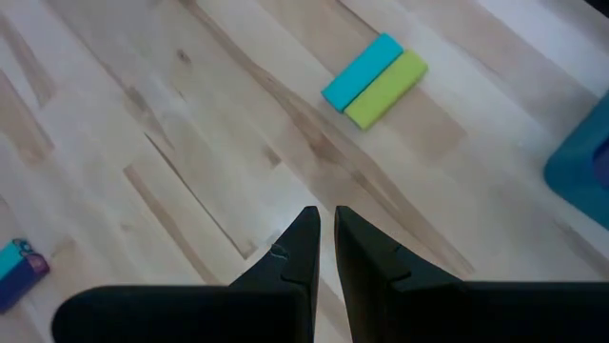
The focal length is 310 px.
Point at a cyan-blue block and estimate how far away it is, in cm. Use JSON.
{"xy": [352, 81], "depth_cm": 26.8}
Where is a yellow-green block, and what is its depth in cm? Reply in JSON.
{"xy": [406, 70], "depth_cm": 26.0}
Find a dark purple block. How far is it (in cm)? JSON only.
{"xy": [30, 271], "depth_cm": 31.3}
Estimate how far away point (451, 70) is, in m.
0.266
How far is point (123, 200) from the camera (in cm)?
31.6
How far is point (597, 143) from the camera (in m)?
0.182
